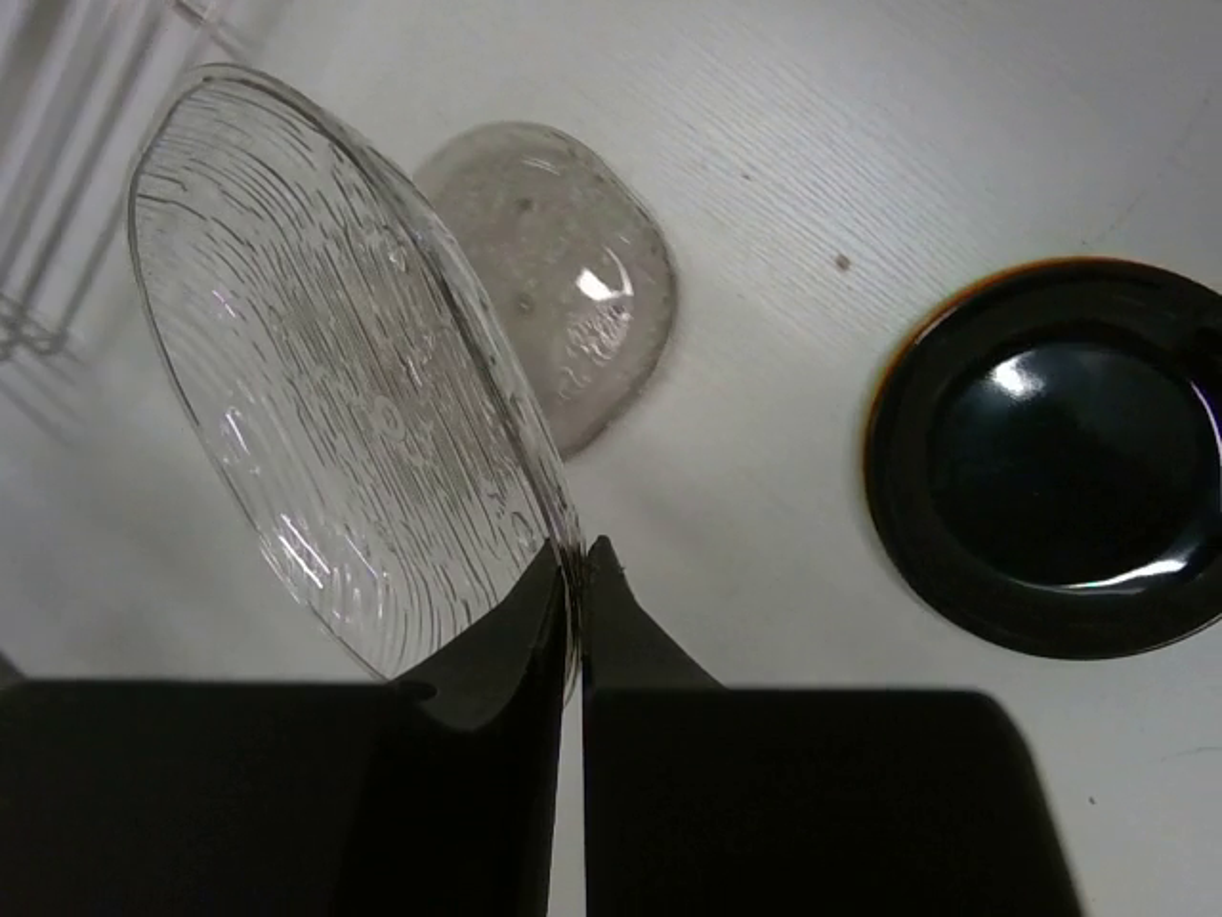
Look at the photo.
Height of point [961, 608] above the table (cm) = 2.7
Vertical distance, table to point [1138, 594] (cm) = 2.4
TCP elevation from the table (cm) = 19.9
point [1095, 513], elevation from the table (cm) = 1.9
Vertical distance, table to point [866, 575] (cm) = 0.0
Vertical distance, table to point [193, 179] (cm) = 17.5
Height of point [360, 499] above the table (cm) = 16.0
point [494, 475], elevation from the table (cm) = 15.9
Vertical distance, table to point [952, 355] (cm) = 2.4
